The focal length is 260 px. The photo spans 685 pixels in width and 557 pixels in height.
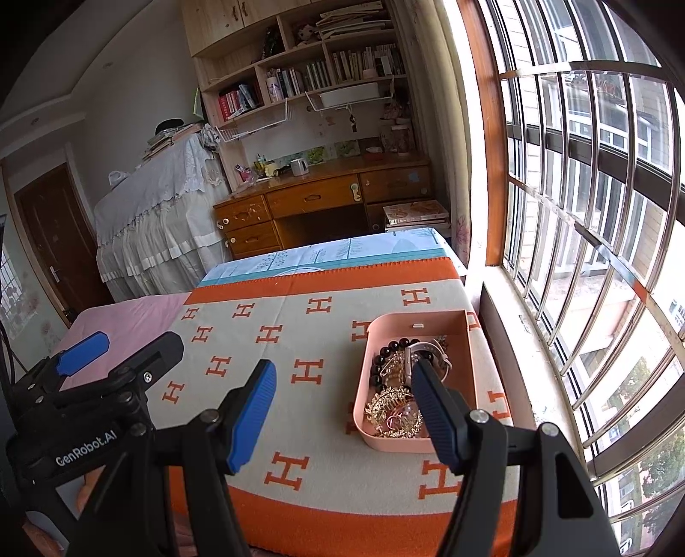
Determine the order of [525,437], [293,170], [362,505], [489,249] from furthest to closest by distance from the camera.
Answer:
[293,170] → [489,249] → [362,505] → [525,437]

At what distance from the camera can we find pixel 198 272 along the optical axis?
148.6cm

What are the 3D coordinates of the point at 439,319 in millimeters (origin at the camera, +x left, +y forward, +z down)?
(-130, 338, 34)

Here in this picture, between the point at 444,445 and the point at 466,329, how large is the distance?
267 mm

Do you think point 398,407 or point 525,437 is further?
point 398,407

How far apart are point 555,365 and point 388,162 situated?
3.586 feet

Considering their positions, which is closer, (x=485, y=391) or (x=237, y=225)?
(x=485, y=391)

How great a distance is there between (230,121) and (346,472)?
1.713m

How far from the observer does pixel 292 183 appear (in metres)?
1.199

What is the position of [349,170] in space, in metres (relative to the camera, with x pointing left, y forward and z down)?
(-0.029, 1.137, -0.587)

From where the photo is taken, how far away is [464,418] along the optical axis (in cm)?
7.3

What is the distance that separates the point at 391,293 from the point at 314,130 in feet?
4.887

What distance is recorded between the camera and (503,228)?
0.891 metres

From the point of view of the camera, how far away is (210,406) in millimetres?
343

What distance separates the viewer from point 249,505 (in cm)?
21.4

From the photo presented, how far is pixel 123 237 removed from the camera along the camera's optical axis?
4.721 ft

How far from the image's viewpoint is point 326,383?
34.3cm

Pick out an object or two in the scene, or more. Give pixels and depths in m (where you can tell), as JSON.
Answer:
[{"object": "dark bead bracelet", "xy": [393, 347]}, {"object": "pink tray", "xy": [464, 342]}, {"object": "barred window", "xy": [600, 214]}, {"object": "watch", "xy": [427, 349], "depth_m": 0.325}]
